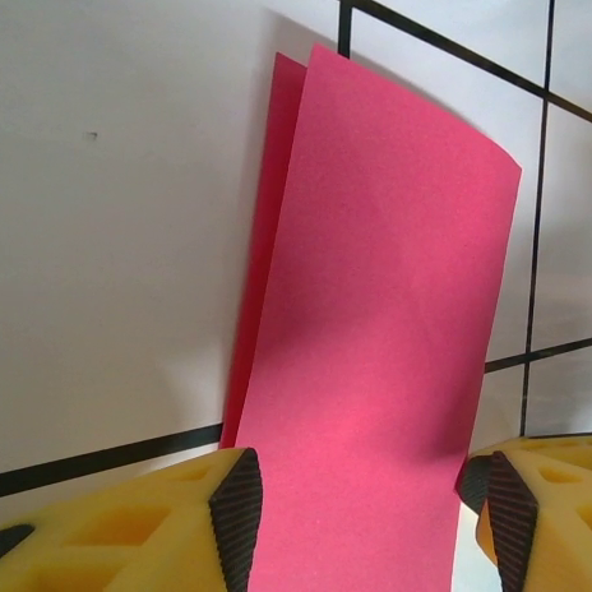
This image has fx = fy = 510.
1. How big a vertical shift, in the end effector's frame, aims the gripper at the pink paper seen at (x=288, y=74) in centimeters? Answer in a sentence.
Viewed through the wrist-mounted camera, the pink paper seen at (x=288, y=74) is displaced vertically from the gripper's boresight by 7 centimetres up.
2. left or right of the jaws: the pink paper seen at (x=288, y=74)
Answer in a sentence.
The lateral correction needed for the pink paper seen at (x=288, y=74) is to the left.
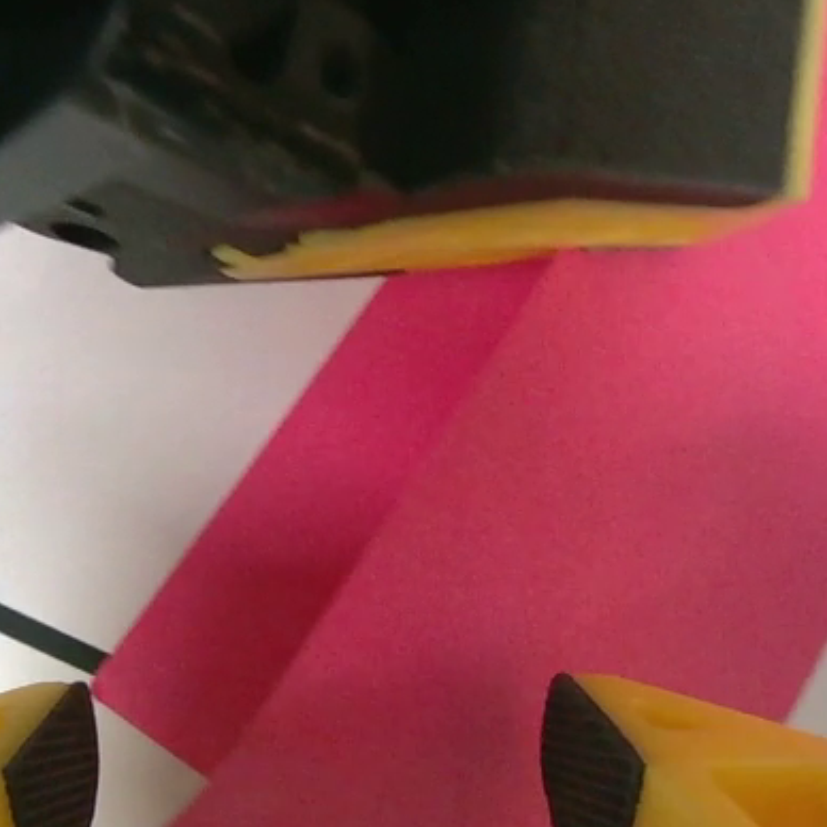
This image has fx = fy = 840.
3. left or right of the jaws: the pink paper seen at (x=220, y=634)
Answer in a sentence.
The lateral correction needed for the pink paper seen at (x=220, y=634) is to the left.
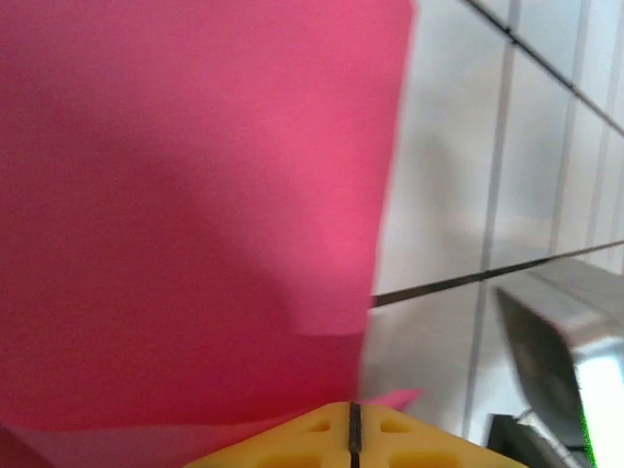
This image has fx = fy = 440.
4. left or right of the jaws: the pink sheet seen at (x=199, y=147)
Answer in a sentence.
The lateral correction needed for the pink sheet seen at (x=199, y=147) is to the left.
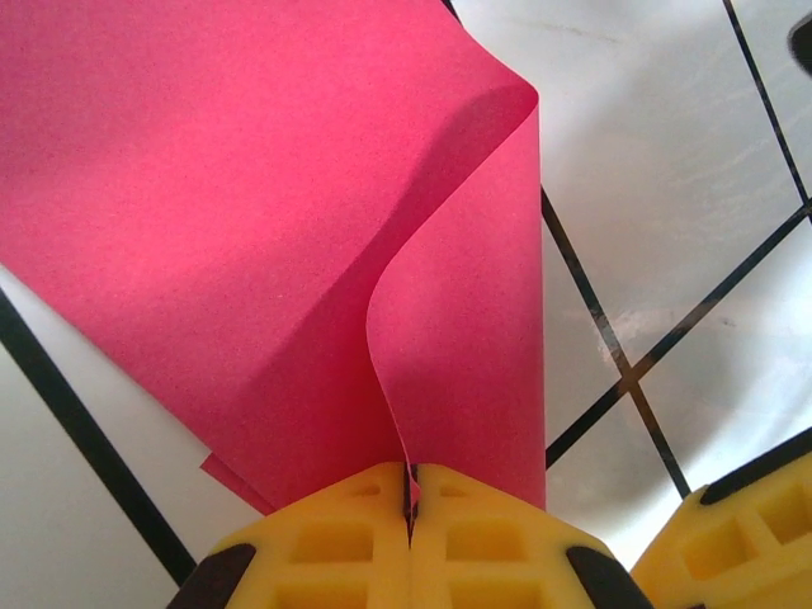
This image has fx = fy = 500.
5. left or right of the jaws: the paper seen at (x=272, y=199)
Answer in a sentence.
The lateral correction needed for the paper seen at (x=272, y=199) is to the left.
